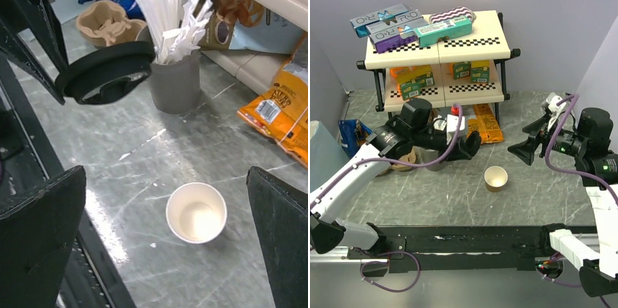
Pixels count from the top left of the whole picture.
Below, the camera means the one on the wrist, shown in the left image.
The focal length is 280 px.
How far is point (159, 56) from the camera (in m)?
0.454
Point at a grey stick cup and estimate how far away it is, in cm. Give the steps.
Location: (175, 83)
Edges: (150, 92), (200, 79)
Apparent size = √((200 - 150)² + (92 - 79)²) = 52 px
Actual size ≈ 9.9 cm
Depth = focal length · actual size / apparent size = 280 · 9.9 / 52 = 53.3 cm
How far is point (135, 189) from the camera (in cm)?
52.6
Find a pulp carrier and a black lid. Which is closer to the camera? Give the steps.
Pulp carrier: at (104, 23), depth ≈ 68.1 cm
Black lid: at (104, 76), depth ≈ 22.0 cm
Comparison: 22.0 < 68.1
Closer to the camera: black lid
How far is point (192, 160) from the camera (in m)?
0.538
